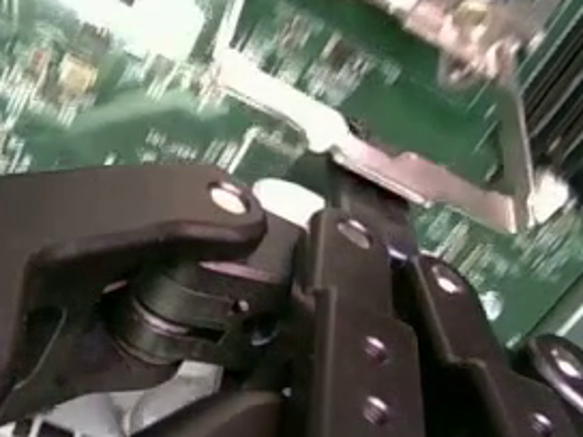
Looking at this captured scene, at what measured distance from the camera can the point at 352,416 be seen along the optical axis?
0.270 feet

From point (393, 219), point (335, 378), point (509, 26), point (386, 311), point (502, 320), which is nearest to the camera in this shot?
point (335, 378)

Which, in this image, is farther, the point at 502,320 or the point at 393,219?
the point at 502,320

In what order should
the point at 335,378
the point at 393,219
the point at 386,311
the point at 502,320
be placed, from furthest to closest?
1. the point at 502,320
2. the point at 393,219
3. the point at 386,311
4. the point at 335,378

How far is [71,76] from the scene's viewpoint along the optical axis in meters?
0.197

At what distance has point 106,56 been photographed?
19.5 centimetres

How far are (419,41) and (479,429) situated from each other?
0.116 meters

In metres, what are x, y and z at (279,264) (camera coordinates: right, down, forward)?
(-0.002, 0.007, 0.120)

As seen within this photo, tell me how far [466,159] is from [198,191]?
11.0 cm

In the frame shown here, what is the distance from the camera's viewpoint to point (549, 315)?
23.4 centimetres

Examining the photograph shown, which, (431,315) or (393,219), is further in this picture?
(393,219)

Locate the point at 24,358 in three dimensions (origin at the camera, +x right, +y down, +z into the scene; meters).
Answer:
(-0.031, 0.016, 0.098)

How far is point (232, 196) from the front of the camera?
4.76 inches

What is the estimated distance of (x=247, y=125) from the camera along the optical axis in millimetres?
205

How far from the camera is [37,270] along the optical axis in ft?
0.287

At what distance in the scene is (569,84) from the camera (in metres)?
0.197

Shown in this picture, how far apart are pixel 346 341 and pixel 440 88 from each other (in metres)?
0.118

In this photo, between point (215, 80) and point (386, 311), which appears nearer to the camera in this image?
point (386, 311)

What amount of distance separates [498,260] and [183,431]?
0.520 ft

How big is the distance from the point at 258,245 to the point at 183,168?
0.015 m

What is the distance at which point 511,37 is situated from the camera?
19.0cm

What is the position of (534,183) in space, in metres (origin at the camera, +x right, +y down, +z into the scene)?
(0.056, -0.008, 0.197)

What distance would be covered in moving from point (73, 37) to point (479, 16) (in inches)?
3.56
